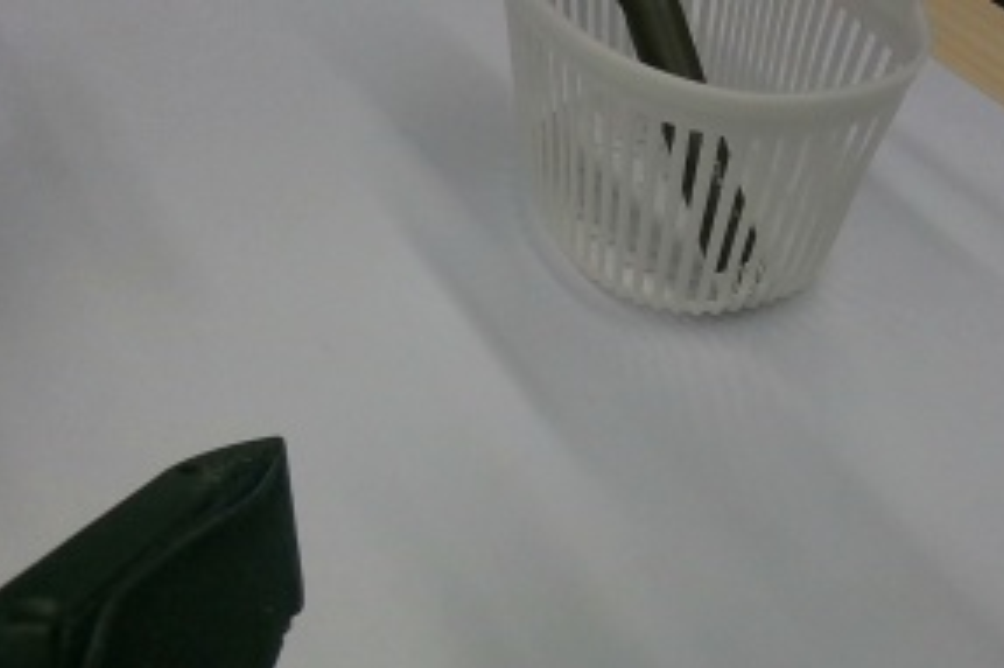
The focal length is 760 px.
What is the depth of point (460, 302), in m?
0.267
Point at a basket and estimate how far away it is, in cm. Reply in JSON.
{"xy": [697, 176], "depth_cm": 20.7}
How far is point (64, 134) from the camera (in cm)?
30.9
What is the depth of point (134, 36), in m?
0.345
